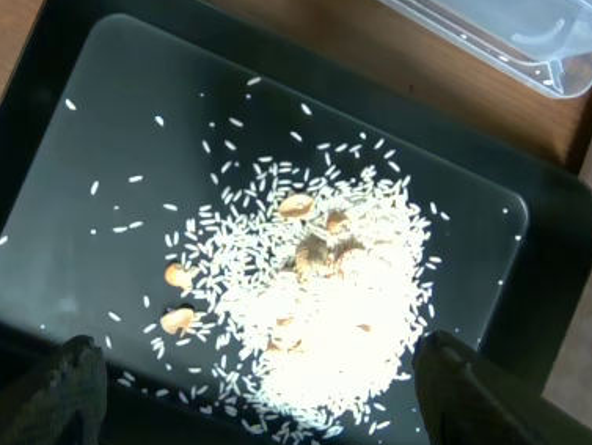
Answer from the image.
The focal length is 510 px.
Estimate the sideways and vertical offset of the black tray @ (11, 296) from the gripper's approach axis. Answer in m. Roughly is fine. left by 0.11; down by 0.08
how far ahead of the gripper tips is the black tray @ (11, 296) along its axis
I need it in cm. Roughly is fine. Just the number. 12
